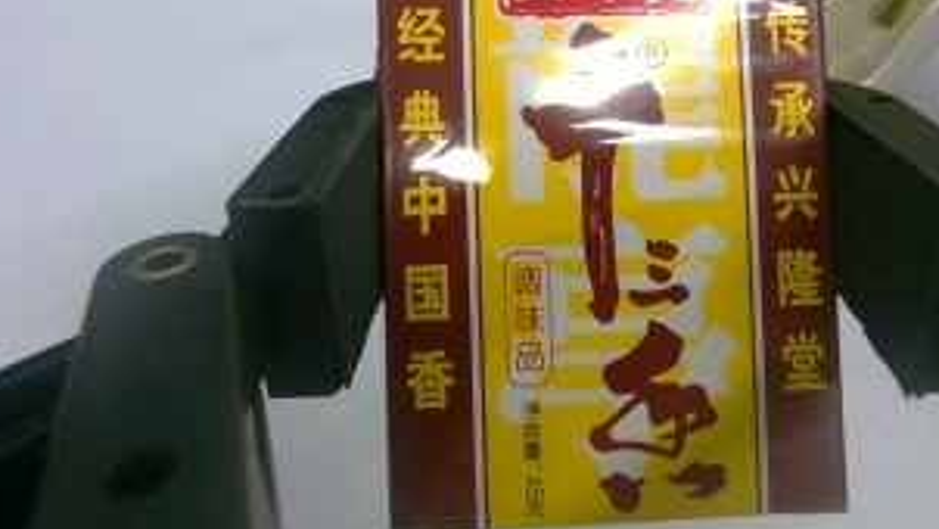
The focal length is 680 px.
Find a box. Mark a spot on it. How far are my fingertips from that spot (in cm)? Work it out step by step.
Where the fingertips would meet: pixel (585, 136), depth ≈ 10.8 cm
Box: pixel (614, 356), depth ≈ 7.9 cm
Forward = object depth - fingertip depth = 7.9 - 10.8 = -2.9 cm
Right of the fingertips ≈ 0.2 cm
Down from the fingertips ≈ 2.7 cm
Distance = √(forward² + right² + down²) = √((-2.9)² + 0.2² + 2.7²) = 4.0 cm
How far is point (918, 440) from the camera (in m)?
0.208
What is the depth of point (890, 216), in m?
0.070
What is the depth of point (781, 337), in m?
0.081
